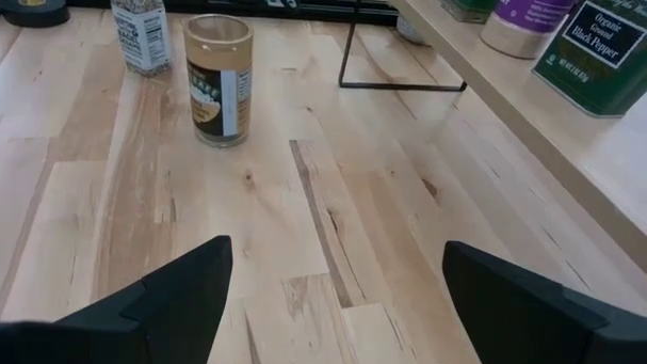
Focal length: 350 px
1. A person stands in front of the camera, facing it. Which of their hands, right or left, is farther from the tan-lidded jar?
Left
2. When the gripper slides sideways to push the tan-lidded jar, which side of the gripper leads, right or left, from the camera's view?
Left
